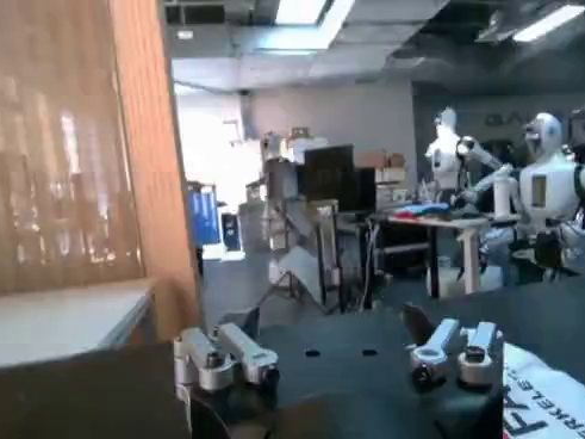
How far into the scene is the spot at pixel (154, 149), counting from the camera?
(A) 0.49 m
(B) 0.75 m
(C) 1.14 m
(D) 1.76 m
(C) 1.14 m

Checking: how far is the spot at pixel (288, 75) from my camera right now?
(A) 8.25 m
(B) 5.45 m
(B) 5.45 m

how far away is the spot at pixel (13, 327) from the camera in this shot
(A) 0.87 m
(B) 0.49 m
(A) 0.87 m

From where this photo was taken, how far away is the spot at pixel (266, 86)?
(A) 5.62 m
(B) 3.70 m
(A) 5.62 m

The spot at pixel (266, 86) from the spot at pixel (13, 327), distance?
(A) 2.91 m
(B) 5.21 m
(B) 5.21 m

